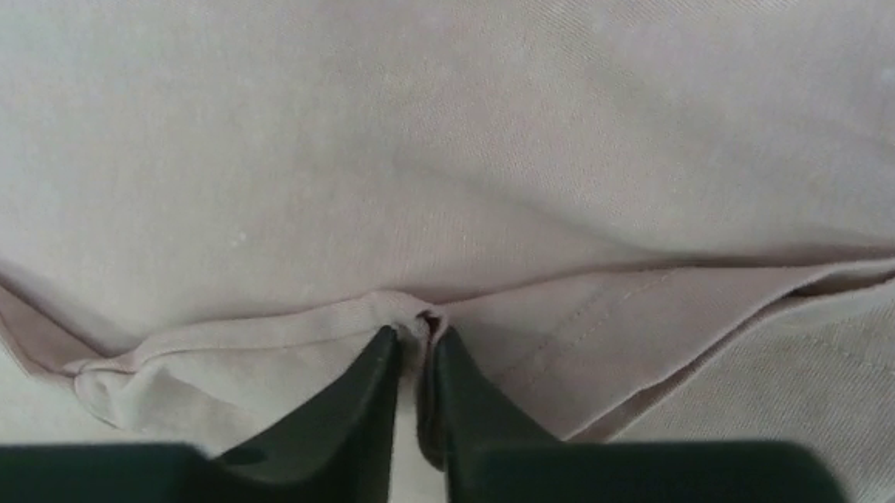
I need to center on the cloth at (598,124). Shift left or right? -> right
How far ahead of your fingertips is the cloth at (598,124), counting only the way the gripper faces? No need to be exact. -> ~0.03 meters
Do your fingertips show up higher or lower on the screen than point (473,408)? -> higher
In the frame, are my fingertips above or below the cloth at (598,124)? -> below
